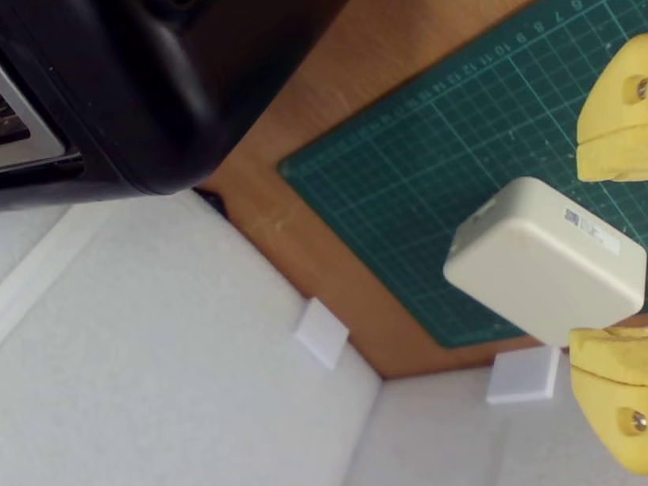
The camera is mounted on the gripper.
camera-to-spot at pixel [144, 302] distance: 63.9 centimeters
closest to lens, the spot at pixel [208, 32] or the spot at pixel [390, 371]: the spot at pixel [208, 32]
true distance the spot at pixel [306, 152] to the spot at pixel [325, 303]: 23.6 centimeters
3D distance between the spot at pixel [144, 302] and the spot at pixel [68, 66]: 40.8 centimeters
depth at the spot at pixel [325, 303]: 78.2 centimeters
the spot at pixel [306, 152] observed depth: 62.4 centimeters
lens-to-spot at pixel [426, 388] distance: 77.9 centimeters
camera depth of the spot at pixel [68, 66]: 26.7 centimeters
